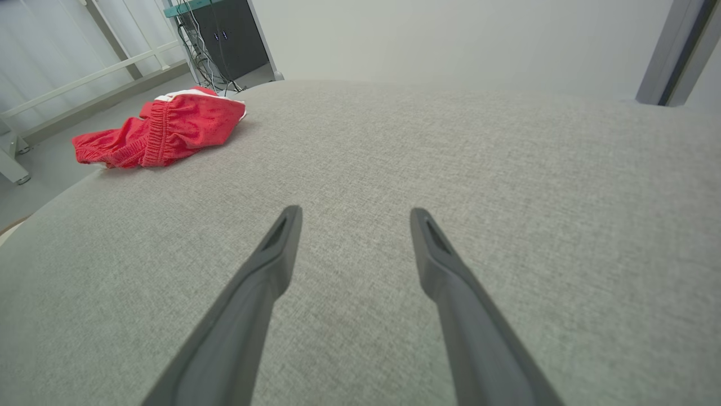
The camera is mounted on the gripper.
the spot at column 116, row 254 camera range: 19.2 cm.
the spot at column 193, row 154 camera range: 29.0 cm.
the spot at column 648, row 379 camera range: 8.7 cm.
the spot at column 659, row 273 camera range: 11.1 cm.
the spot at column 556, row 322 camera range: 10.6 cm.
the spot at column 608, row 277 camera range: 11.5 cm.
